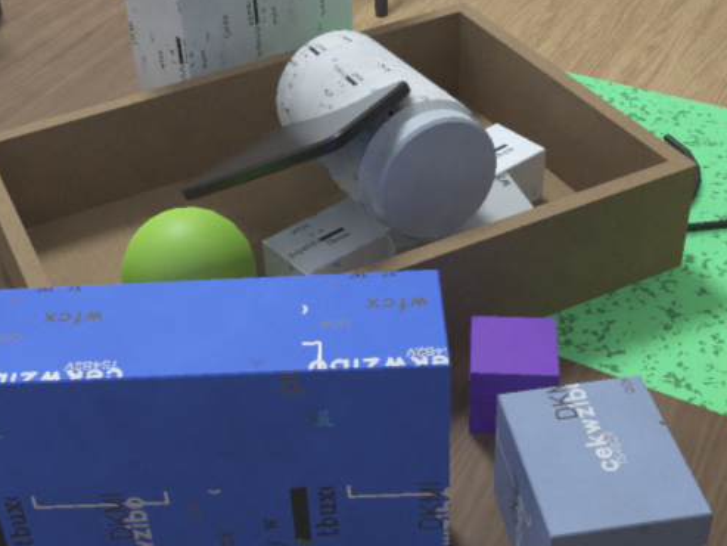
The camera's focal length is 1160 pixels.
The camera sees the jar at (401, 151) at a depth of 0.634m.
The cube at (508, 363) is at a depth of 0.604m.
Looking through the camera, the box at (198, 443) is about 0.471m away.
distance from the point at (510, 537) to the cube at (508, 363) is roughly 0.089m
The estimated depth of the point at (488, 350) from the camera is 0.612m.
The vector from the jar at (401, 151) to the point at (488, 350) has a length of 0.118m.
